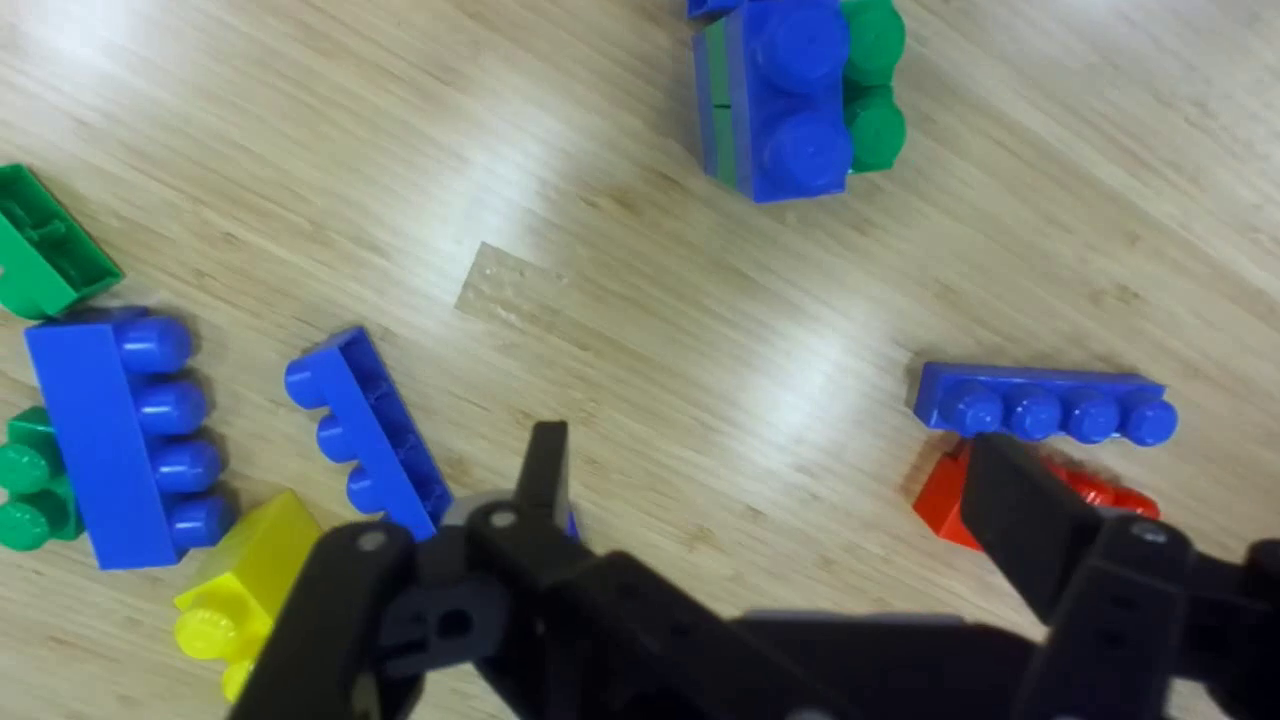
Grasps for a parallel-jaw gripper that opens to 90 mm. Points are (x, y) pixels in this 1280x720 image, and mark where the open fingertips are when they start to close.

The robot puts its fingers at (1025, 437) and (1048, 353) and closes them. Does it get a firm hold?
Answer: Yes

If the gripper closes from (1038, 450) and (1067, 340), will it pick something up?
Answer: Yes

